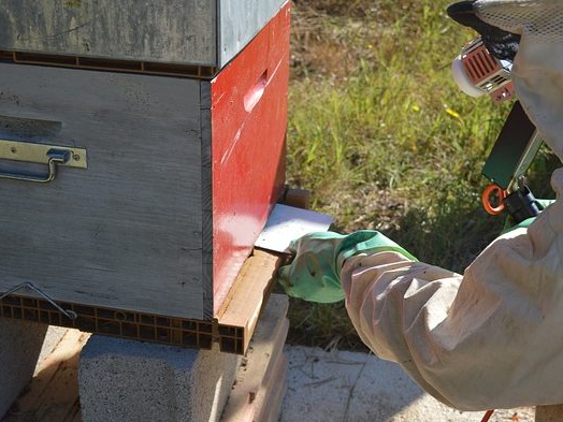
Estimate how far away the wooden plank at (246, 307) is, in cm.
208.3
